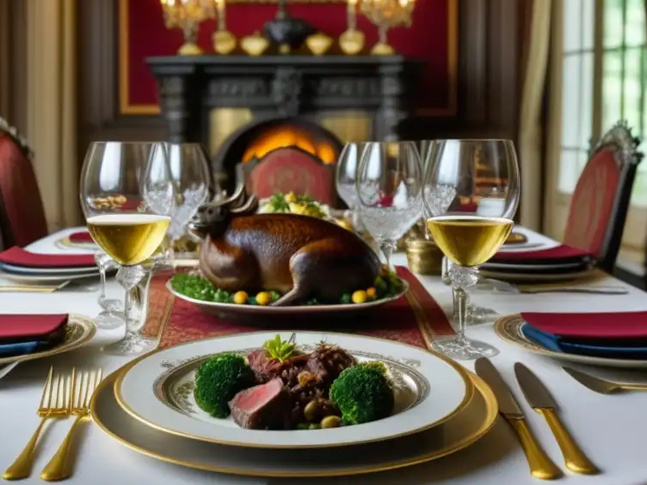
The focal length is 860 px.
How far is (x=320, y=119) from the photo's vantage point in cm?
440

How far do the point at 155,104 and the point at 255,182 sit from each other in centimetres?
204

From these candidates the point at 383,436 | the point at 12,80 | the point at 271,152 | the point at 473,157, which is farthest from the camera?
the point at 12,80

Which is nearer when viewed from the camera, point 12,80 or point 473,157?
point 473,157

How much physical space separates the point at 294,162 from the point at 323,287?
1.87 metres

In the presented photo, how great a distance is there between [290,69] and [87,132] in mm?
1256

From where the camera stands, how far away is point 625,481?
57 cm

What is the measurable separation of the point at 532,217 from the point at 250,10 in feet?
6.27

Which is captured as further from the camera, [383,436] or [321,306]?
[321,306]

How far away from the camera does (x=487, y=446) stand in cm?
63

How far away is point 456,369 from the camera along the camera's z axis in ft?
2.45

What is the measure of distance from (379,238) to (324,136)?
3.24 m

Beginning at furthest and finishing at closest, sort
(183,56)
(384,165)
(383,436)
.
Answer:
(183,56), (384,165), (383,436)

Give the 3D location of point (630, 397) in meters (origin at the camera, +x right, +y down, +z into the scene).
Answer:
(0.27, 0.14, 0.77)

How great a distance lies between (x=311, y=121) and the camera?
441 cm

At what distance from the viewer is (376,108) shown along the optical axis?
4395mm

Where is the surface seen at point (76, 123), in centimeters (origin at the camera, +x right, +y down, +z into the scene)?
(-136, -66, 472)

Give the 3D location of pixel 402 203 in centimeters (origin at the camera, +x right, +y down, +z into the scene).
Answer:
(10, -5, 114)

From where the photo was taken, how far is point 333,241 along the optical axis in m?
1.05

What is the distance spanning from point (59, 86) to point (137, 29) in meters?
0.53

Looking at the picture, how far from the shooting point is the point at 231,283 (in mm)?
1072

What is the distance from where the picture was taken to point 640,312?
987mm
